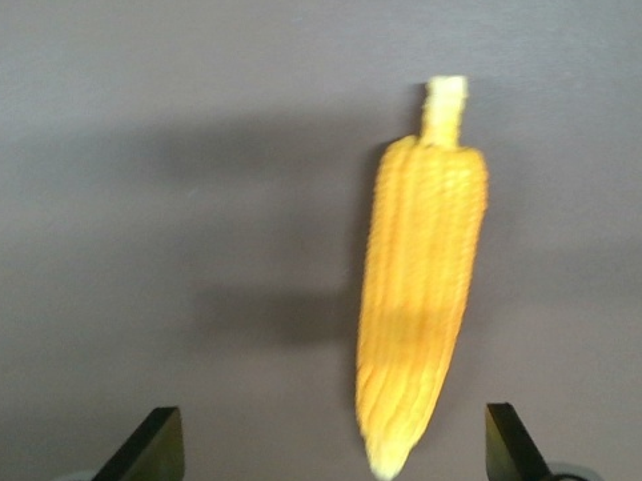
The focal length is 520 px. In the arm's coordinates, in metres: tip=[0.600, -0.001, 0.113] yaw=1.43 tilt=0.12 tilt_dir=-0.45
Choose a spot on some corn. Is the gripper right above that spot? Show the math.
Corn: pixel (429, 204)
Spot straight below the gripper: (354, 285)
Error right in the image ≈ 0.035 m
Error up in the image ≈ 0.051 m
Image right, in the arm's axes = (cos(yaw), sin(yaw)) = (cos(1.43), sin(1.43)) = (0.140, 0.990)
Image up, in the arm's axes = (-sin(yaw), cos(yaw)) = (-0.990, 0.140)
Move = error right · image right + error up · image up = 0.035 · (0.140, 0.990) + 0.051 · (-0.990, 0.140) = (-0.046, 0.042) m
Target = tip + move = (0.600, -0.001) + (-0.046, 0.042) = (0.554, 0.041) m
Length of the move = √((-0.046)² + 0.042²) = 0.062 m
Lined up (within 0.02 m)? 0.062 ≥ 0.02, so no
